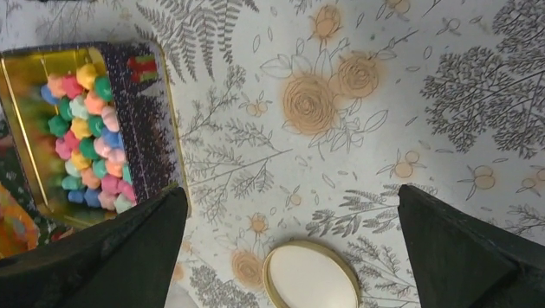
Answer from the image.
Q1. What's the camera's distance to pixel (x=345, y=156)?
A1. Roughly 25.8cm.

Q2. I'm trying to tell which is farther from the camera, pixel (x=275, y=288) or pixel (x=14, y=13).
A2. Pixel (x=14, y=13).

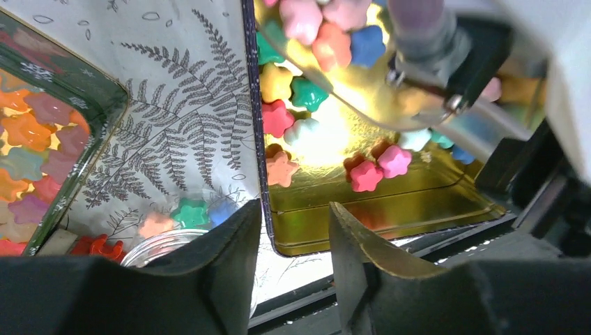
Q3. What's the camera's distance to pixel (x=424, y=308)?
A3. Roughly 4.4cm.

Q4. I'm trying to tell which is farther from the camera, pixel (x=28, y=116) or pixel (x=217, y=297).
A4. Pixel (x=28, y=116).

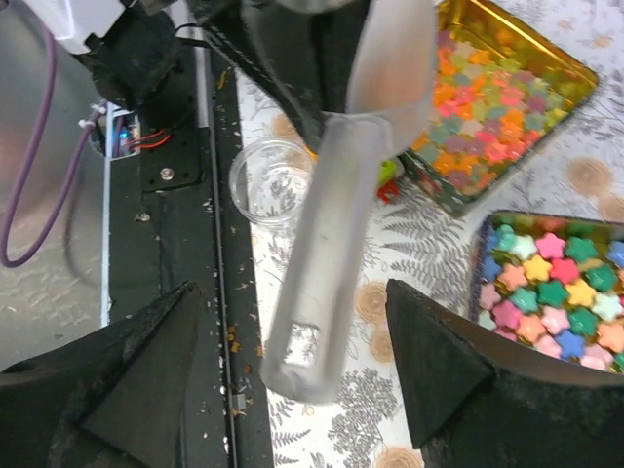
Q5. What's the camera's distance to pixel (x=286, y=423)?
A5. Roughly 38.1cm.

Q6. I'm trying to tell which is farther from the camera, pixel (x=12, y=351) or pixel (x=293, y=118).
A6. Pixel (x=12, y=351).

